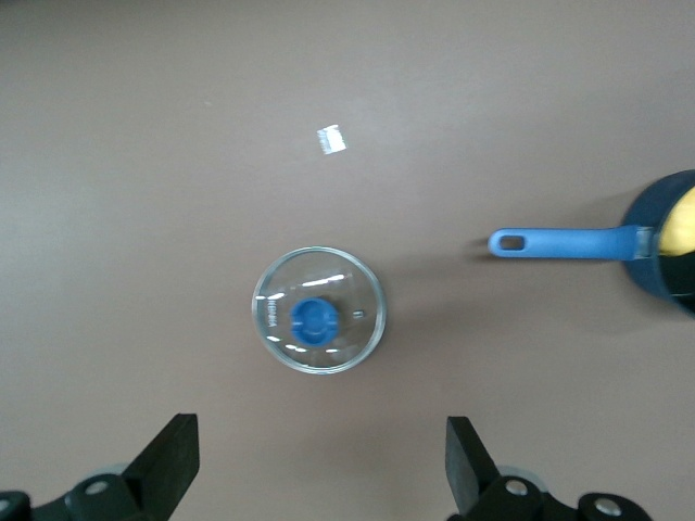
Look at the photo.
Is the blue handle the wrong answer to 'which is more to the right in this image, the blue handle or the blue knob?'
No
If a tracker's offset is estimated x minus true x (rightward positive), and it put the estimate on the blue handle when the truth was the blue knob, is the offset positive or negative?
Positive
